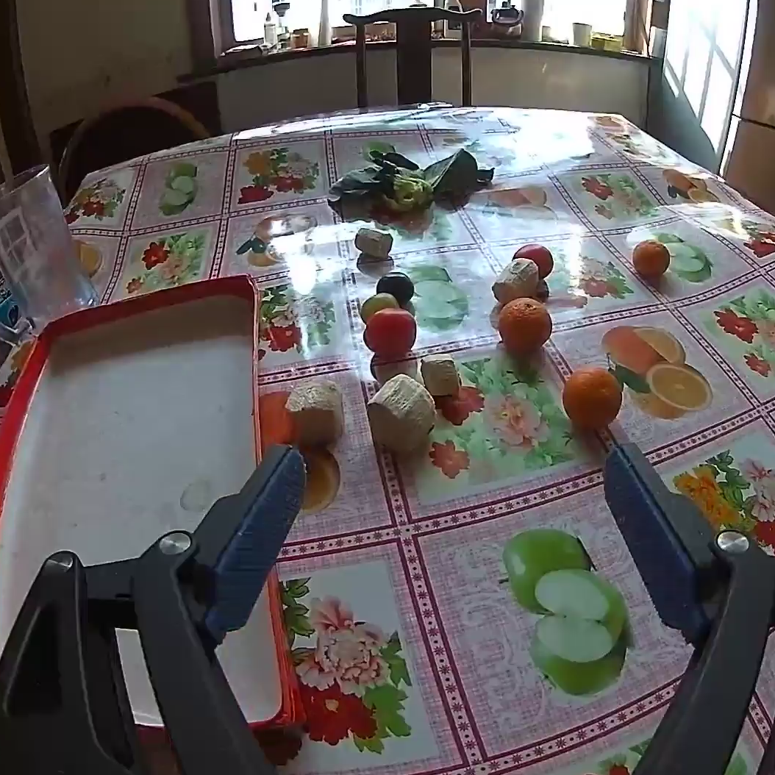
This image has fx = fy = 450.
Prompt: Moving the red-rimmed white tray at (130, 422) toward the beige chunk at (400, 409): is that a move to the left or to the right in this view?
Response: right

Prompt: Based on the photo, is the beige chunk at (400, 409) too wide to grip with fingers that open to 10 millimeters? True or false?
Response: true

